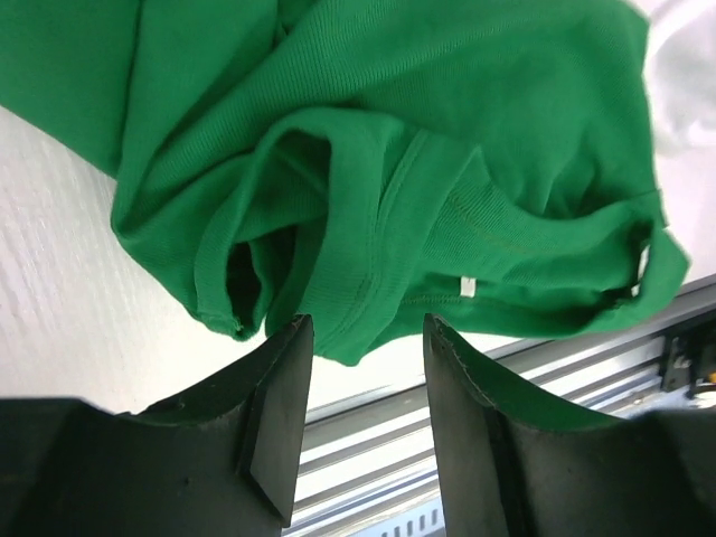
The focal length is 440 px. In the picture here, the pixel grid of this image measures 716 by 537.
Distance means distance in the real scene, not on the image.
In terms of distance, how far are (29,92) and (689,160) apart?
400 mm

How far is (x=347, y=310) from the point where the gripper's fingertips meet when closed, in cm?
2.6

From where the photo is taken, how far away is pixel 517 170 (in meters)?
0.224

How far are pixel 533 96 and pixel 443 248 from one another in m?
0.092

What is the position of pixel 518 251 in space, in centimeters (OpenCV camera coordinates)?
(8.2, -1.0, 23.1)

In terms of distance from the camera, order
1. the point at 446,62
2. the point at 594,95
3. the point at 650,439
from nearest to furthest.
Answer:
the point at 650,439
the point at 446,62
the point at 594,95

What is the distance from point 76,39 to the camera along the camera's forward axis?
128 mm

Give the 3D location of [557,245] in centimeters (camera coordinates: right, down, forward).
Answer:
(10.7, -1.3, 24.1)

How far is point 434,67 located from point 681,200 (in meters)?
0.267

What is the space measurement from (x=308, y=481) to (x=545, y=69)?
281 millimetres

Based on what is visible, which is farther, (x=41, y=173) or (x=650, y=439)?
(x=41, y=173)

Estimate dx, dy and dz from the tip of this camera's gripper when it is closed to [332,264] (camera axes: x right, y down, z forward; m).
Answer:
(-0.012, -0.021, 0.012)

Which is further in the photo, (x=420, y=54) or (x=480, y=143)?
(x=480, y=143)

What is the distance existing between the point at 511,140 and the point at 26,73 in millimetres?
197

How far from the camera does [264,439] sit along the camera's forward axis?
0.278ft

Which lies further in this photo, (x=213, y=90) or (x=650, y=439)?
(x=213, y=90)

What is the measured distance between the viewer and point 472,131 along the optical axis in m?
0.212

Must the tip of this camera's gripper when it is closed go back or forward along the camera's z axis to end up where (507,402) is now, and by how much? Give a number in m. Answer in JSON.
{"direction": "back", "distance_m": 0.073}

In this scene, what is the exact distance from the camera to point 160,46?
0.144m

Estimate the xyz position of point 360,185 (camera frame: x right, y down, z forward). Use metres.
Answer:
(-0.001, -0.029, 0.153)

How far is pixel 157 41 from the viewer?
14.4cm

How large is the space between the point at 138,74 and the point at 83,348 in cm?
13.0

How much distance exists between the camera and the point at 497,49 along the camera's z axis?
0.200 meters

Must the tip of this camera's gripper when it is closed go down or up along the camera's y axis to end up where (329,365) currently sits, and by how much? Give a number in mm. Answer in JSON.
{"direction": "down", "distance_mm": 38}

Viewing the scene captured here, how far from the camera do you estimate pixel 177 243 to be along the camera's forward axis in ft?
0.598

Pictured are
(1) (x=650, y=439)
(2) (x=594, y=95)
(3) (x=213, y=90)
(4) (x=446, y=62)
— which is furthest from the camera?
(2) (x=594, y=95)

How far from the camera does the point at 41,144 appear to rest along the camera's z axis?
17.1 cm
